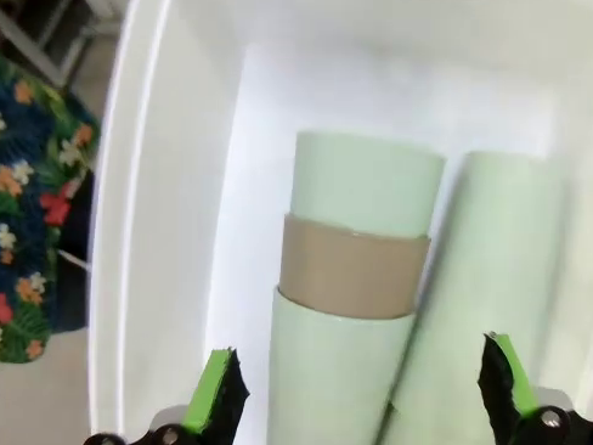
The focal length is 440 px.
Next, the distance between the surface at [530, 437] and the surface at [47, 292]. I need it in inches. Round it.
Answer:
approx 24 inches
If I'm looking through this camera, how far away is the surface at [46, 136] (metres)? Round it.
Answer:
It's 0.50 metres away.
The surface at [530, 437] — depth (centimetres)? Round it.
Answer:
Somewhere near 8 centimetres.
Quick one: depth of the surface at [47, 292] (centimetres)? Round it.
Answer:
The depth is 54 centimetres.
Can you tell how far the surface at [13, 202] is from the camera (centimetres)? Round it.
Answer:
Looks like 48 centimetres.
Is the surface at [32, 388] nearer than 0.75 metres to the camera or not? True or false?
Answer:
False
